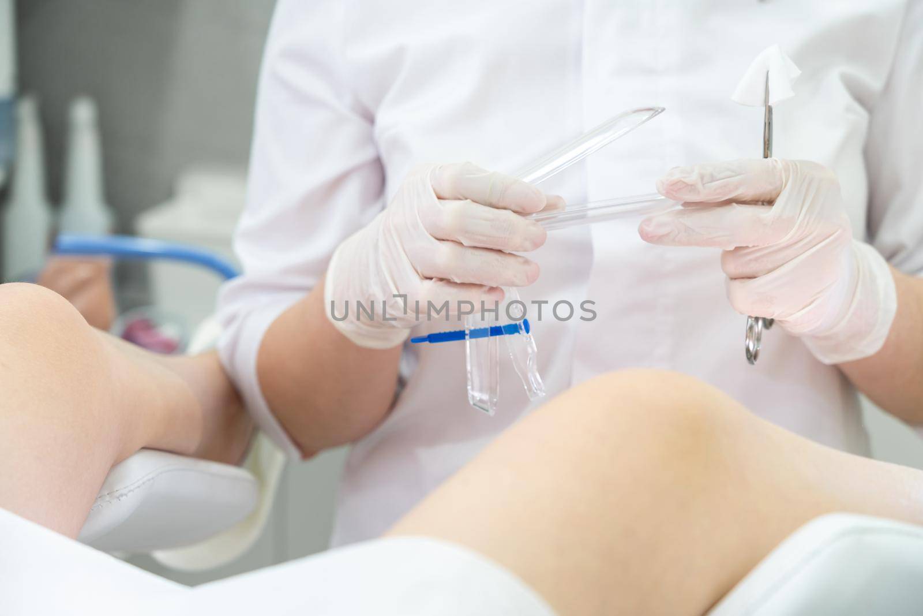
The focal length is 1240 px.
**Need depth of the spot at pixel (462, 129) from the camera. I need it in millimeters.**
Depth: 1007 mm.

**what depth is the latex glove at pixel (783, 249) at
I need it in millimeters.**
It's about 877 mm away.

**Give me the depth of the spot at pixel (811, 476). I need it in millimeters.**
I'd say 746 mm.

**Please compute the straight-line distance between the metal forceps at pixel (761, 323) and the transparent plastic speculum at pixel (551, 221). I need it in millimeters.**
Somewhere around 166 mm.

